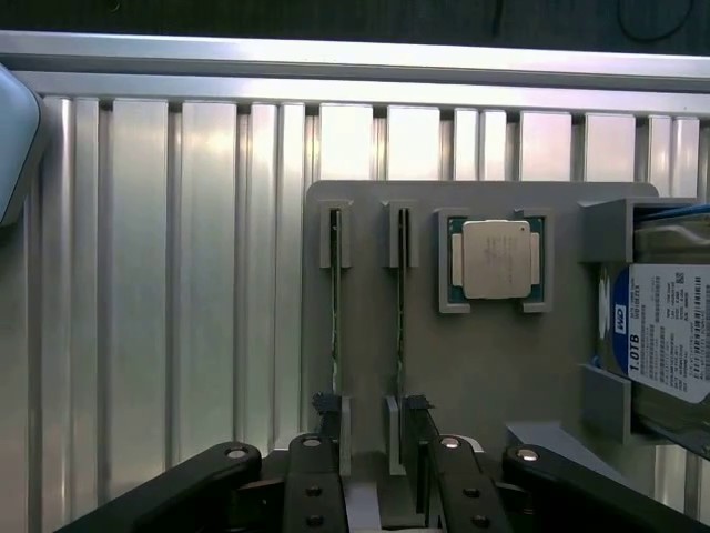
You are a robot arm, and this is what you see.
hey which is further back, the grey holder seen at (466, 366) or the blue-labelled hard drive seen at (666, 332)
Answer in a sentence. Of the grey holder seen at (466, 366) and the blue-labelled hard drive seen at (666, 332), the more remote from the camera is the grey holder.
